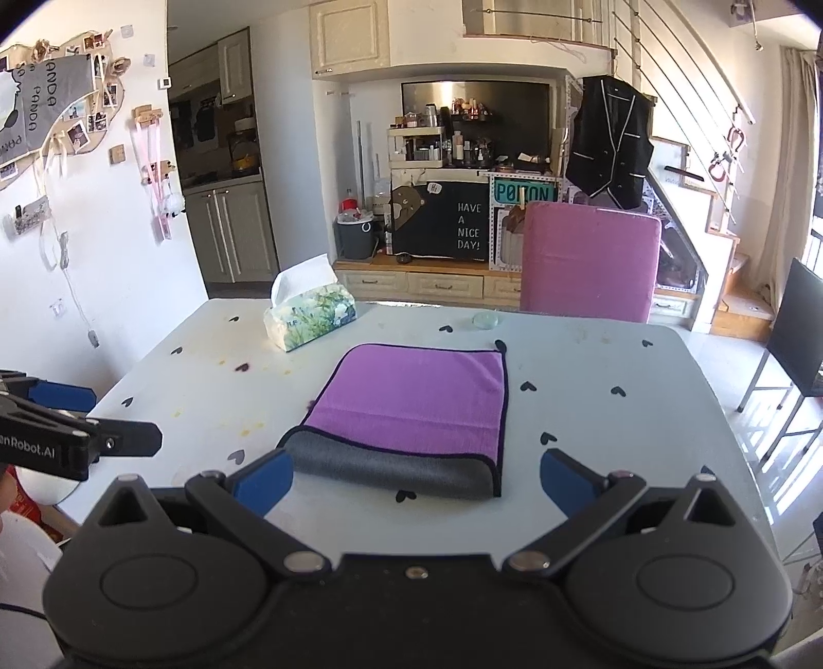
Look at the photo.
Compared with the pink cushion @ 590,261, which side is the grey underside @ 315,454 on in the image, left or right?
left
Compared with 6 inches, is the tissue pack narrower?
Yes
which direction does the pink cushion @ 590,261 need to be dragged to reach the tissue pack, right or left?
left
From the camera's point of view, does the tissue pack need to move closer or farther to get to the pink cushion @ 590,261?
farther
